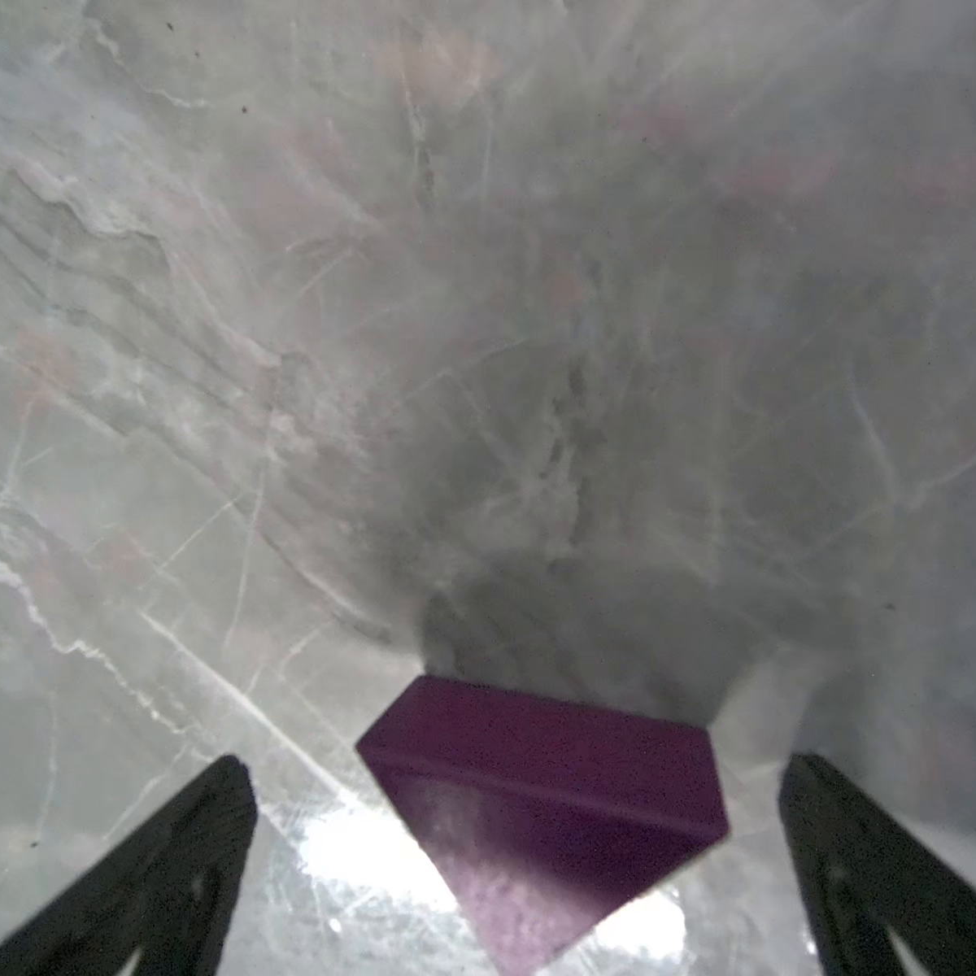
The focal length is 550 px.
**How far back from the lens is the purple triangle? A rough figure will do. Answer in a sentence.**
The camera is separated from the purple triangle by 8 cm.

